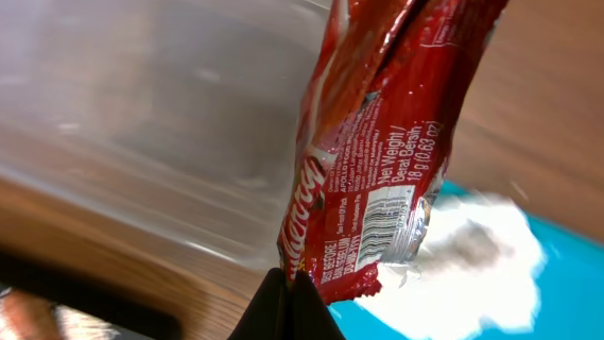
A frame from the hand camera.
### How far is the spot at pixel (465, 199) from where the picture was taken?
Approximately 276 millimeters.

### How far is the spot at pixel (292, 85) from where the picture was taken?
Approximately 270 millimeters.

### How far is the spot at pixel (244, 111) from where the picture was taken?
Approximately 273 millimeters.

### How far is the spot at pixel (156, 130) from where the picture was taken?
Approximately 275 millimeters.

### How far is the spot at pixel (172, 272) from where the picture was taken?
Approximately 295 millimeters.

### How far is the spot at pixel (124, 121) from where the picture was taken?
Approximately 274 millimeters.

